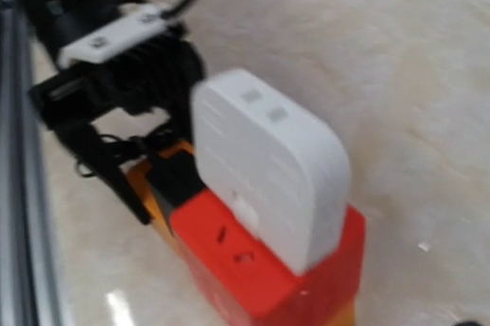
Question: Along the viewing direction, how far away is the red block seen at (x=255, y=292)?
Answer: ~16.4 centimeters

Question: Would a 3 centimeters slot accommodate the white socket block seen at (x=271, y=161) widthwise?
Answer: No

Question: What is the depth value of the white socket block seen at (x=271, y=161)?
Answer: ~14.8 centimeters

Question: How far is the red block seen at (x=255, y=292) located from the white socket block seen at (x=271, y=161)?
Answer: ~5.1 centimeters

